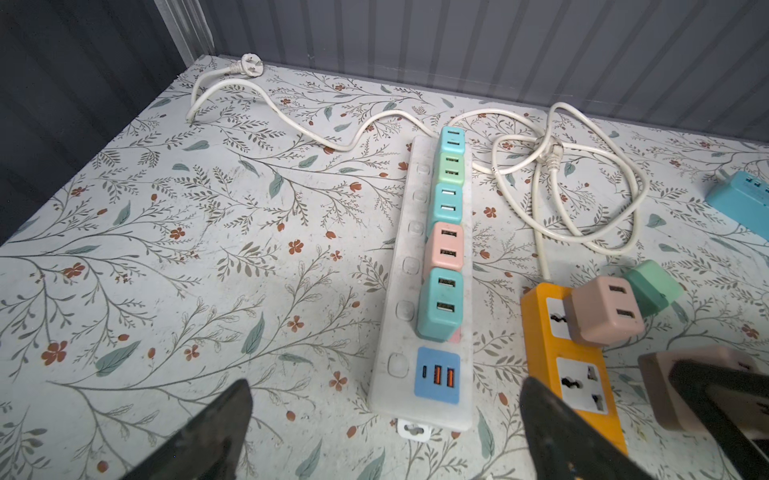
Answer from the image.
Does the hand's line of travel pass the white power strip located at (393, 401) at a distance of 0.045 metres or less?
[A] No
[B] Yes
[A]
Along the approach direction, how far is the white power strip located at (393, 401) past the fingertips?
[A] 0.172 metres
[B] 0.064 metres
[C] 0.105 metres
[B]
